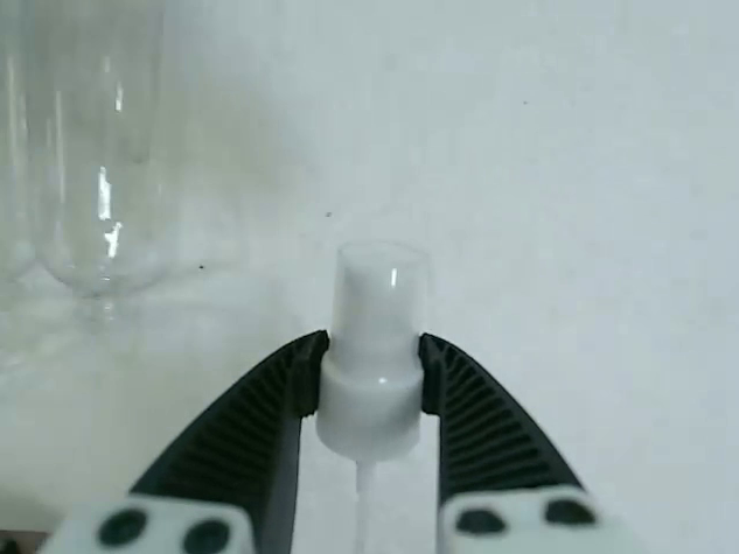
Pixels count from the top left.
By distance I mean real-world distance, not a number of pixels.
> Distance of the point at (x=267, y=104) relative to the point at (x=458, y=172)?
0.071m.
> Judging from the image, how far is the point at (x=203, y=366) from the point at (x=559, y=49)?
0.179m.
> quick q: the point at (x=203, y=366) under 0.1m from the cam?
No.
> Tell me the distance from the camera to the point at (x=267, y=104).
0.181m.
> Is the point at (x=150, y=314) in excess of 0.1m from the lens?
Yes.
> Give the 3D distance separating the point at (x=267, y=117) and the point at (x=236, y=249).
0.049m.
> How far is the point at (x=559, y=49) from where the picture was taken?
0.182m.
